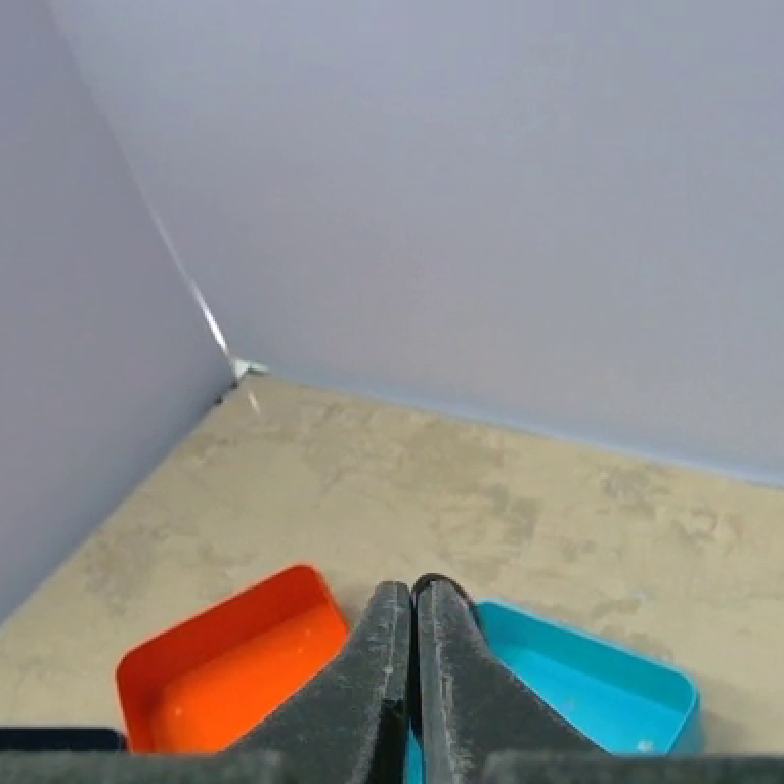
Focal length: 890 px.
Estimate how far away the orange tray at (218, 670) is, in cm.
71.9
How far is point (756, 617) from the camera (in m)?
0.655
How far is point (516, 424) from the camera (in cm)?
87.2
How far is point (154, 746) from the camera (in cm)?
72.1
